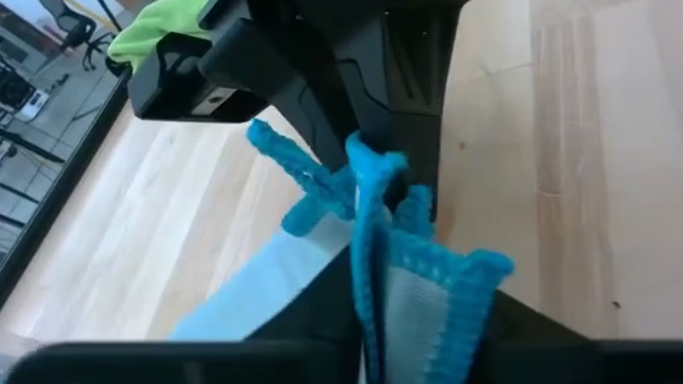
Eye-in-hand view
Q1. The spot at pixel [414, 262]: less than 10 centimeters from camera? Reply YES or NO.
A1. YES

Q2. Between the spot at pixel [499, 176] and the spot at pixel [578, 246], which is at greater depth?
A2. spot at pixel [499, 176]

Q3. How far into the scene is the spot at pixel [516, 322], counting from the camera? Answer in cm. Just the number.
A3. 6.2

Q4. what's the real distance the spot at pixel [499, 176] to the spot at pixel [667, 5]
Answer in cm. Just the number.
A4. 10.1

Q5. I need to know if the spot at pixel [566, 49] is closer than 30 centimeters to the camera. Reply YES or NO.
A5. YES

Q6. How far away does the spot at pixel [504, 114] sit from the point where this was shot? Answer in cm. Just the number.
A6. 18.1

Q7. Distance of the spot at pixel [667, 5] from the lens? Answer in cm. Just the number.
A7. 16.1

